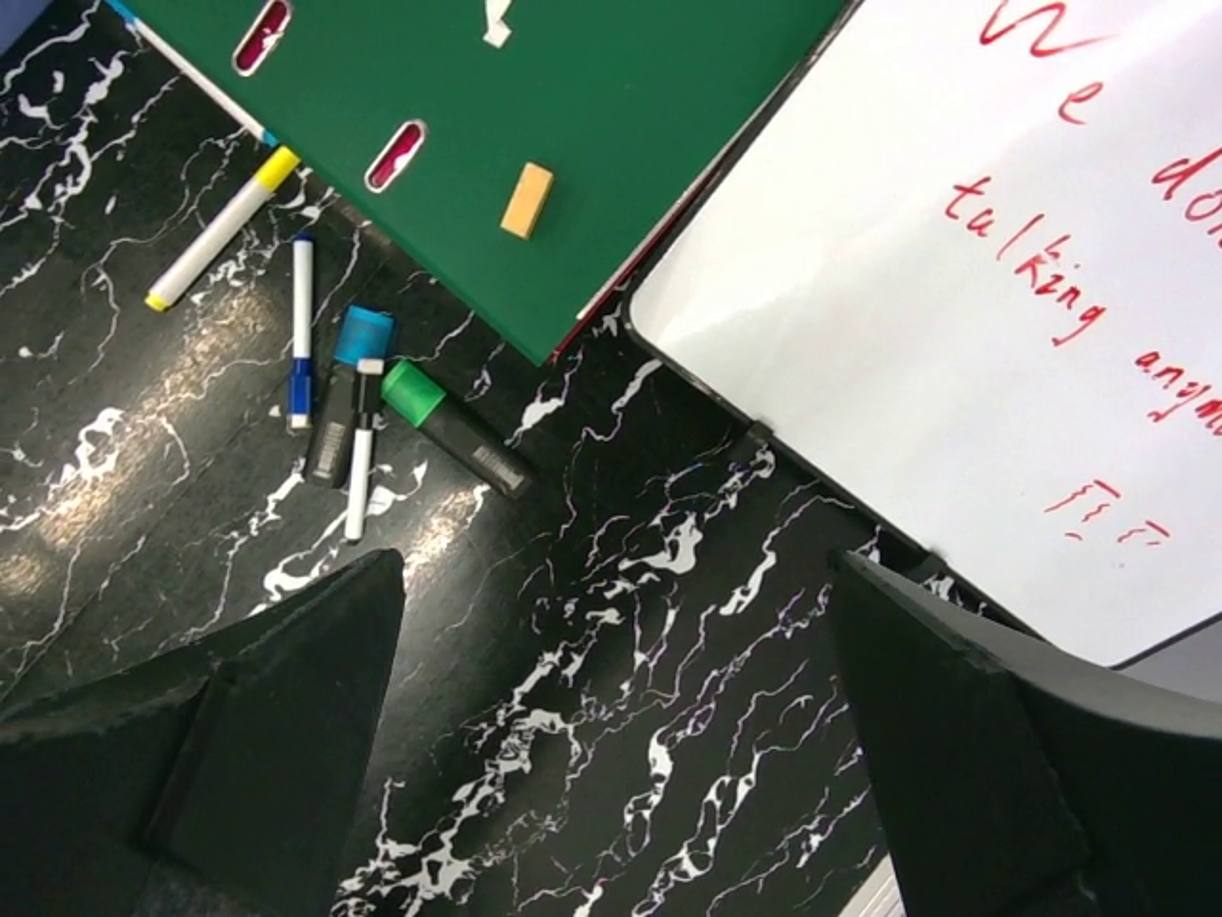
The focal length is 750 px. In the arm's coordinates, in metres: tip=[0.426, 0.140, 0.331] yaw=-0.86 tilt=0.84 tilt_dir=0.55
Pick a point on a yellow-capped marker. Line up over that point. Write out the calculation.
Yellow-capped marker: pixel (218, 234)
Where the gripper would land: (531, 477)
Gap right in the picture ≈ -0.174 m
Gap up in the picture ≈ 0.141 m
Picture right, in the arm's axes = (cos(yaw), sin(yaw)) = (cos(-0.86), sin(-0.86)) = (0.652, -0.758)
Picture up, in the arm's axes = (-sin(yaw), cos(yaw)) = (0.758, 0.652)
Move = gap right × picture right + gap up × picture up = -0.174 × (0.652, -0.758) + 0.141 × (0.758, 0.652) = (-0.007, 0.224) m
New position = tip + move = (0.426, 0.140) + (-0.007, 0.224) = (0.419, 0.364) m
Length of the move = √((-0.007)² + 0.224²) = 0.224 m
Lined up to begin with (within 0.02 m)? 0.224 ≥ 0.02, so no
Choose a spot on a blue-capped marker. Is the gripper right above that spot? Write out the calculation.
Blue-capped marker: pixel (302, 247)
Where the gripper would land: (531, 477)
Gap right in the picture ≈ -0.128 m
Gap up in the picture ≈ 0.134 m
Picture right, in the arm's axes = (cos(yaw), sin(yaw)) = (cos(-0.86), sin(-0.86)) = (0.652, -0.758)
Picture up, in the arm's axes = (-sin(yaw), cos(yaw)) = (0.758, 0.652)
Move = gap right × picture right + gap up × picture up = -0.128 × (0.652, -0.758) + 0.134 × (0.758, 0.652) = (0.018, 0.184) m
New position = tip + move = (0.426, 0.140) + (0.018, 0.184) = (0.444, 0.324) m
Length of the move = √(0.018² + 0.184²) = 0.185 m
Lined up (within 0.02 m)? 0.185 ≥ 0.02, so no
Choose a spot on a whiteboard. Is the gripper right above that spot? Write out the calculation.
Whiteboard: pixel (986, 352)
Where the gripper would land: (531, 477)
Gap right in the picture ≈ 0.239 m
Gap up in the picture ≈ 0.066 m
Picture right, in the arm's axes = (cos(yaw), sin(yaw)) = (cos(-0.86), sin(-0.86)) = (0.652, -0.758)
Picture up, in the arm's axes = (-sin(yaw), cos(yaw)) = (0.758, 0.652)
Move = gap right × picture right + gap up × picture up = 0.239 × (0.652, -0.758) + 0.066 × (0.758, 0.652) = (0.206, -0.138) m
New position = tip + move = (0.426, 0.140) + (0.206, -0.138) = (0.632, 0.002) m
Length of the move = √(0.206² + (-0.138)²) = 0.248 m
Lined up (within 0.02 m)? 0.248 ≥ 0.02, so no
